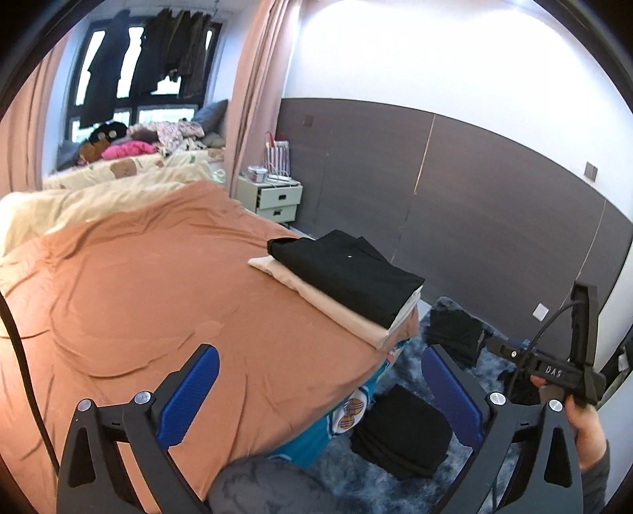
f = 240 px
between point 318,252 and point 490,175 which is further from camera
point 490,175

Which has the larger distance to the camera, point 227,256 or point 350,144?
point 350,144

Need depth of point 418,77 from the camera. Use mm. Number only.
1056

